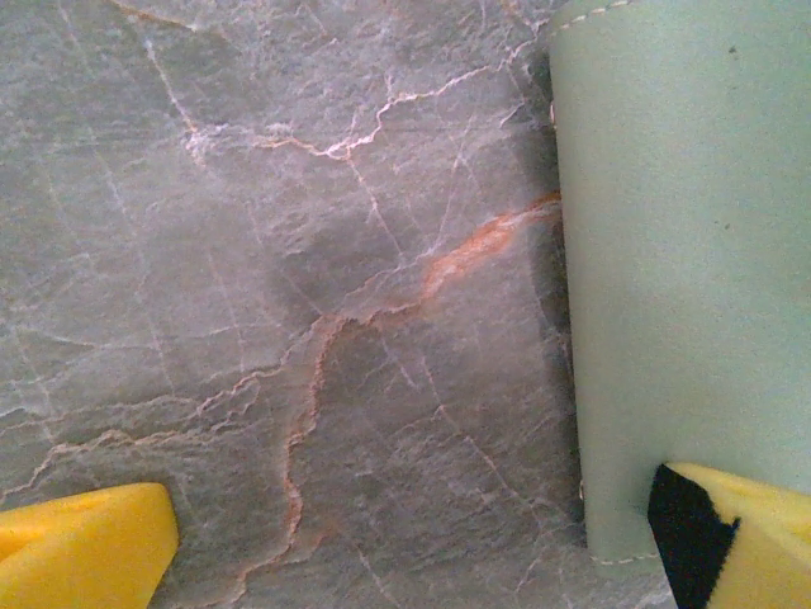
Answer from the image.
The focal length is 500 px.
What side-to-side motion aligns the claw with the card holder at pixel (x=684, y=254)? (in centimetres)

Looks like 4.6 centimetres right.

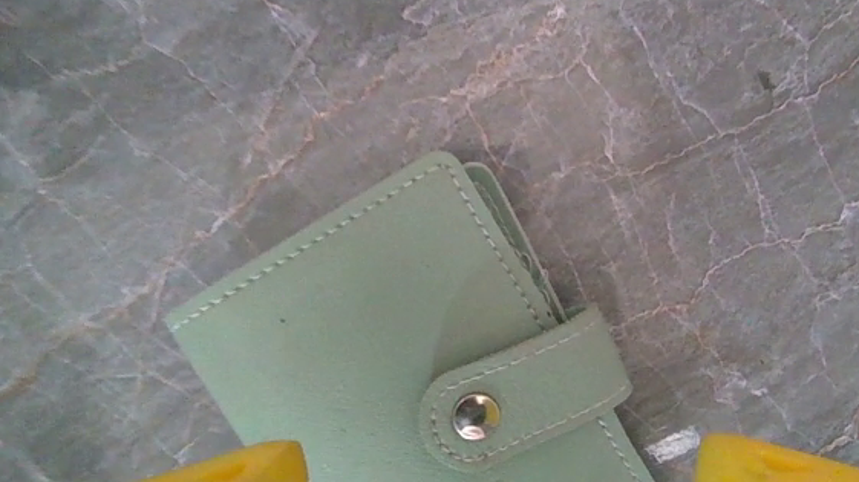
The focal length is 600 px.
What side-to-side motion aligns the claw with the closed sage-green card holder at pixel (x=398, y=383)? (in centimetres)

Looks like 2.1 centimetres left.

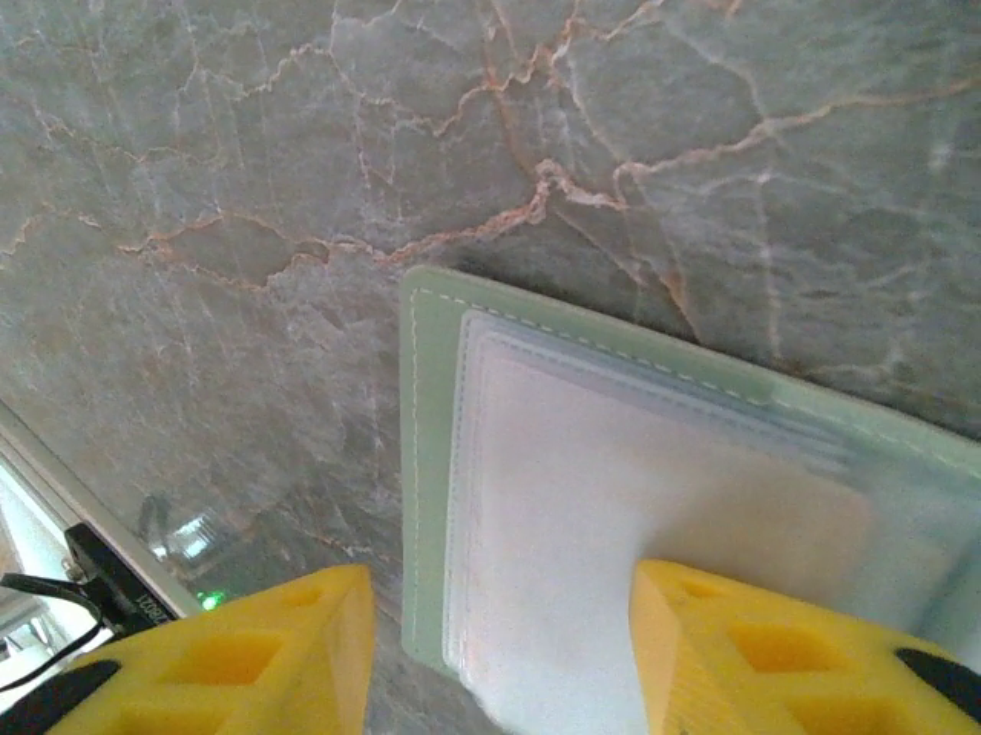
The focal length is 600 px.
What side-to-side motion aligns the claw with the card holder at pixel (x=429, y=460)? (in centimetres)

Looks like 1.4 centimetres left.

